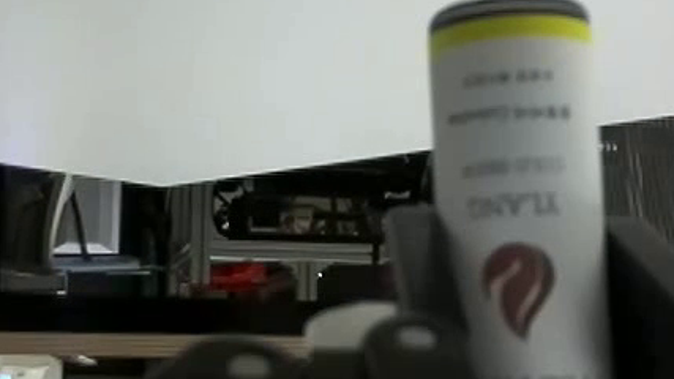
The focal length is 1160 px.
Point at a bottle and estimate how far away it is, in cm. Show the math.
Position in the image: (520, 210)
Edges: (456, 273), (605, 263)
Size in the image = √((605 - 456)² + (273 - 263)²) = 149 px
True size ≈ 2.0 cm
Depth = focal length · true size / size in the image = 1160 · 2.0 / 149 = 15.6 cm
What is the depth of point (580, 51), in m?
0.158
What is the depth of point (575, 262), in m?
0.151
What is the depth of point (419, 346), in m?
0.121
